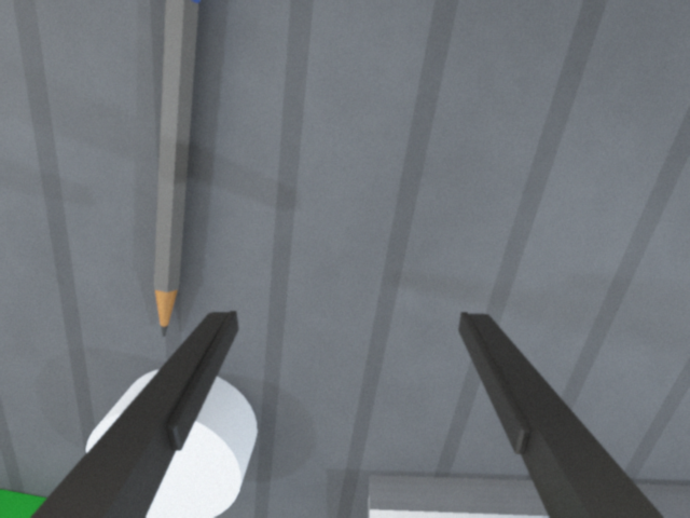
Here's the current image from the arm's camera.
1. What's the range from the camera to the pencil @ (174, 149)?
11.4 centimeters.
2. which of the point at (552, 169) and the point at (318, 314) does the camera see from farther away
The point at (318, 314).
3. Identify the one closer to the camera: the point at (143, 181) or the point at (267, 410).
The point at (143, 181).
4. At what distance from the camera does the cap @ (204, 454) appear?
13.8 centimeters.
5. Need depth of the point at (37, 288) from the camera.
14.3 centimeters.
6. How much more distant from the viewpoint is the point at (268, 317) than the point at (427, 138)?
2.6 centimeters.
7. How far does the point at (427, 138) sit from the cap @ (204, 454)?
13.7 centimeters.
